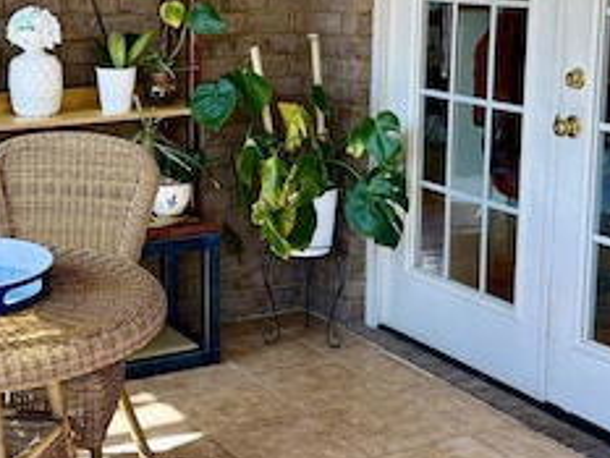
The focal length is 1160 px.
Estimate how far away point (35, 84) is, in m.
3.910
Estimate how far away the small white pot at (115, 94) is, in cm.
404.3
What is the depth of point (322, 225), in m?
4.324
